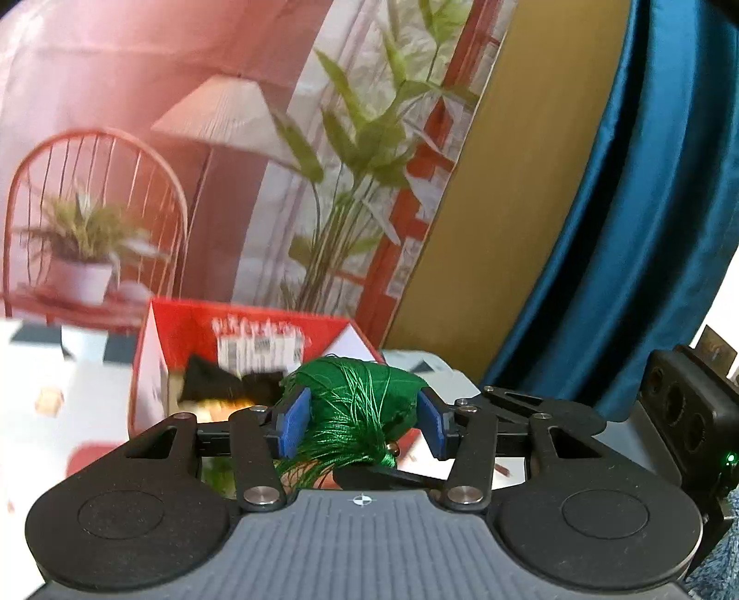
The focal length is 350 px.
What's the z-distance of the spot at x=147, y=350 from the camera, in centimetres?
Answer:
Estimated at 30 cm.
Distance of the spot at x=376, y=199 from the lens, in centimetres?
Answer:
It's 65 cm away.
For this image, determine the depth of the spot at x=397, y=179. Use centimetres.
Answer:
I'd estimate 65 cm.
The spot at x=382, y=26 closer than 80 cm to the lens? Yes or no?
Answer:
Yes.
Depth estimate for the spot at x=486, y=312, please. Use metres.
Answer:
Roughly 0.82 m.
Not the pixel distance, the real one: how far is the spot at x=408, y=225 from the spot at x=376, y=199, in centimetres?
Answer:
Best guess: 10 cm.
